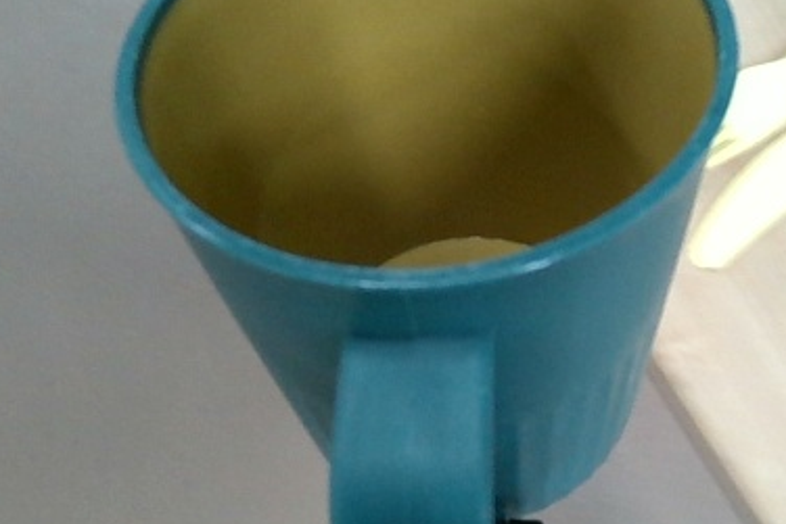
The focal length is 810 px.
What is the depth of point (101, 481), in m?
0.285
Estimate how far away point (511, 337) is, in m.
0.105
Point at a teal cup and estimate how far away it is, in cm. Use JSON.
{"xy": [421, 101], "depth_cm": 16.1}
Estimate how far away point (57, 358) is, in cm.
29.0
